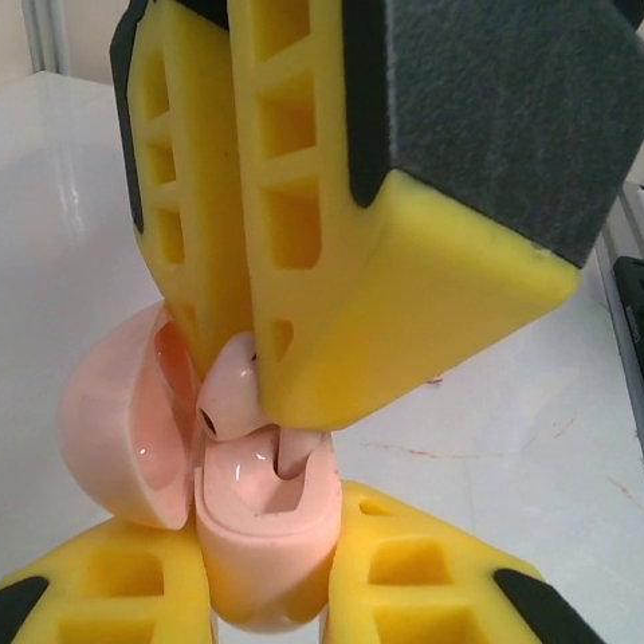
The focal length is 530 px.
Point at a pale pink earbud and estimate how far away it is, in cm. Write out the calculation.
Pixel: (230, 408)
Endpoints: (221, 349), (238, 436)
Apparent size = sqrt((238 - 221)^2 + (436 - 349)^2) = 89 px
Real size: about 1.2 cm
Depth = focal length * real size / apparent size = 530 * 1.2 / 89 = 7.1 cm
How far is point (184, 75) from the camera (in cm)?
7.6
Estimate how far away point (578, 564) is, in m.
0.239
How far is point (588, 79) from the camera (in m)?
0.058
